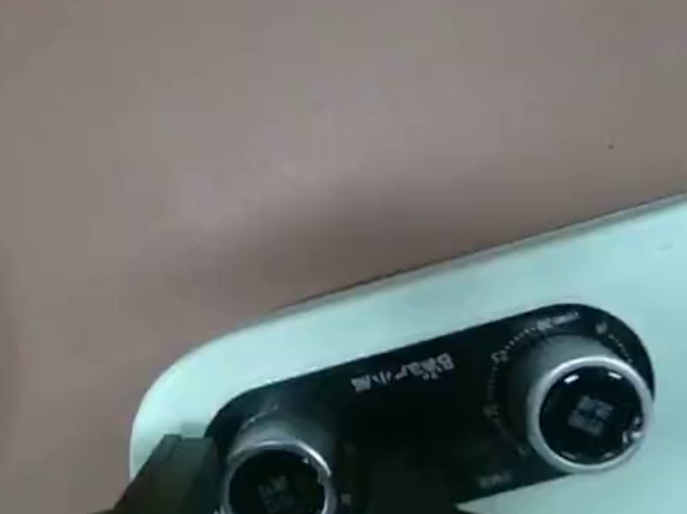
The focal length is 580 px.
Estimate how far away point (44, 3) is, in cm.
21.8
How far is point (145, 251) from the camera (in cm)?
22.6
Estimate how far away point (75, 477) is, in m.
0.238
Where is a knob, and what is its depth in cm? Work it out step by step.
Pixel: (579, 403)
Edge pixels: (533, 448), (621, 360)
Size in pixels = sqrt((621 - 533)**2 + (448 - 360)**2) = 124 px
Actual size ~ 3.2 cm
Distance from the camera = focal length * actual size / size in pixels = 580 * 3.2 / 124 = 15.0 cm
